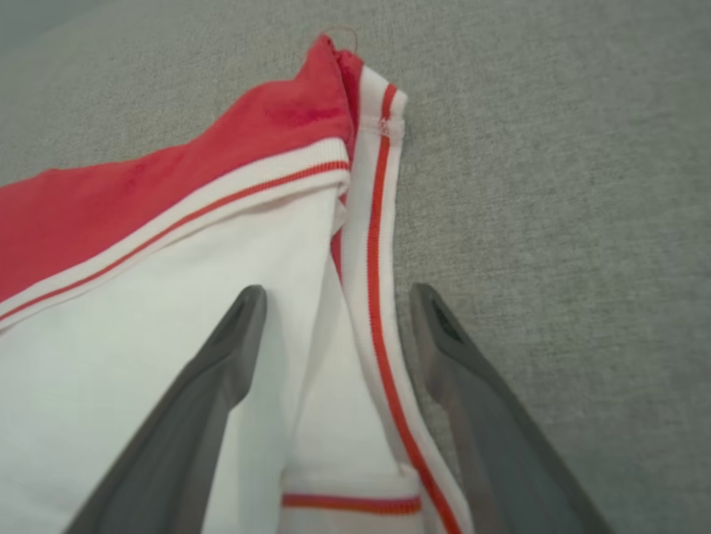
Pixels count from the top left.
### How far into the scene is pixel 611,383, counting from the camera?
About 9.1 centimeters

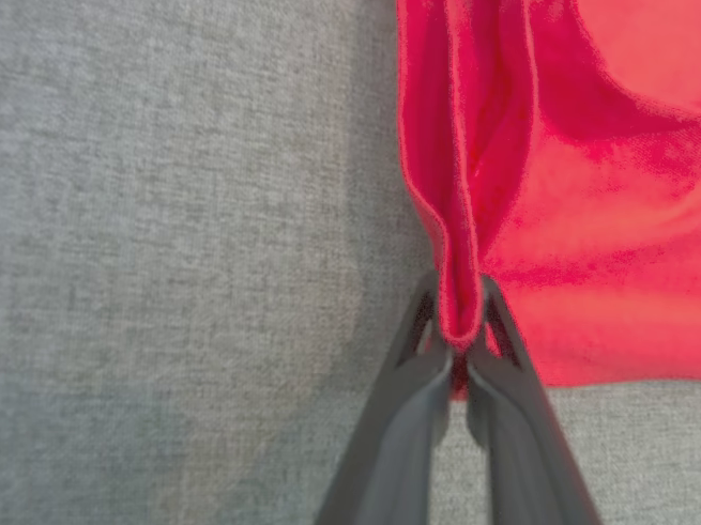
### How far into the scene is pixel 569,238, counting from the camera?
About 13.0 centimeters

